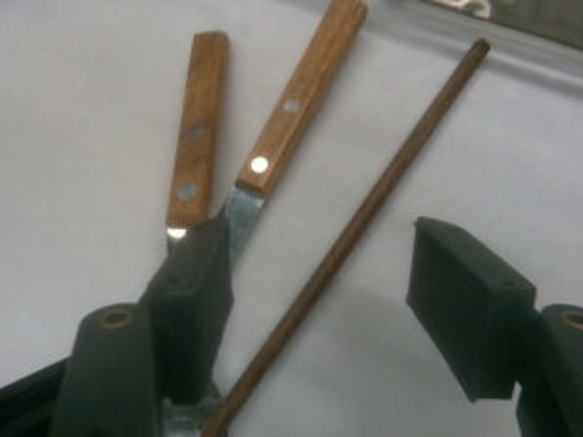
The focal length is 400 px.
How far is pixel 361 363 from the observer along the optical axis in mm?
124

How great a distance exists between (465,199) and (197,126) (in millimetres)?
102

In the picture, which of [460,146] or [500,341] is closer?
[500,341]

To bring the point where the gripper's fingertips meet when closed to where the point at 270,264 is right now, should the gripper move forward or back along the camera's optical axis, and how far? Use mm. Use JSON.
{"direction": "forward", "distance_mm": 26}

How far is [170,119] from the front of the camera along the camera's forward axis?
6.57 inches

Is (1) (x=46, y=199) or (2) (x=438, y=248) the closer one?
(2) (x=438, y=248)

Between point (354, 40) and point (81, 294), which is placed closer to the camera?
point (81, 294)

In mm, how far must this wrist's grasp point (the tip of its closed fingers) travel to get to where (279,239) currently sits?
32

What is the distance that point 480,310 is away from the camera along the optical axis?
0.241 feet

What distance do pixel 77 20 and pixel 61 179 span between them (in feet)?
0.304

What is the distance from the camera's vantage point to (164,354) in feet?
0.228

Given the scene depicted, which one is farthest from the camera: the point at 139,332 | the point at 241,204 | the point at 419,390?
the point at 241,204

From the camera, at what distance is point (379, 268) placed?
137 millimetres

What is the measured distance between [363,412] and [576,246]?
0.092 metres

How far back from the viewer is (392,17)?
0.185 meters

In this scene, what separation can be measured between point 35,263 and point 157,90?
0.087 m

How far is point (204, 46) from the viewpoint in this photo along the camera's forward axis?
16.8 centimetres

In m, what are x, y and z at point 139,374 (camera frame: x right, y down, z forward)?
(-0.021, 0.021, 0.054)

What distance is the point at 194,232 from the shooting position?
0.306 feet

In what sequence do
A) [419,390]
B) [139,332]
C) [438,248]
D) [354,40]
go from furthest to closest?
[354,40], [419,390], [438,248], [139,332]

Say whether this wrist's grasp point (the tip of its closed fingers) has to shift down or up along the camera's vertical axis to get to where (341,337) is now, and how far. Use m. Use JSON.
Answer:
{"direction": "down", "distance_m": 0.030}

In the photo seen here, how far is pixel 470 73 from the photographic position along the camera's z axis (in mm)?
168

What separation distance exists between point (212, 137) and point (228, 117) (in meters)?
0.024

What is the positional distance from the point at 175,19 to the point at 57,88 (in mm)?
65

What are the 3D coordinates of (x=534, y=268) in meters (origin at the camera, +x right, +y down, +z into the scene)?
(0.082, 0.017, 0.134)

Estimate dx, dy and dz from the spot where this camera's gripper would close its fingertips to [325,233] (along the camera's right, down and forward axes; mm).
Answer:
(5, -3, 30)

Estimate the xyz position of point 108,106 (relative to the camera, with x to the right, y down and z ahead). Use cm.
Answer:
(-8.0, -4.9, 17.1)
